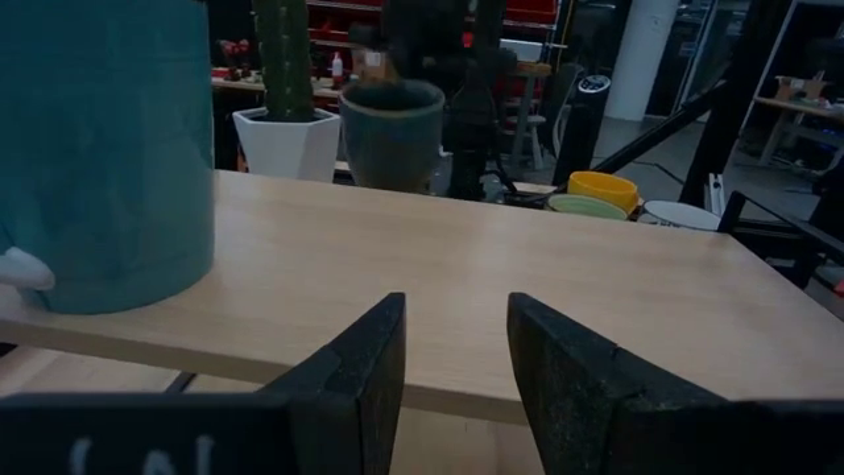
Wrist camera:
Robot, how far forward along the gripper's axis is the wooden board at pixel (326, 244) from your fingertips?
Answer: 5.0 in
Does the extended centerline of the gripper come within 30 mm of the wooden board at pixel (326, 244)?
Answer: No
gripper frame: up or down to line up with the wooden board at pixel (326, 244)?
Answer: Down
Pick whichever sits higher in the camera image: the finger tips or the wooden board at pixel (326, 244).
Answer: The wooden board at pixel (326, 244)
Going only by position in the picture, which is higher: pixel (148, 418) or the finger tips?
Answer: The finger tips
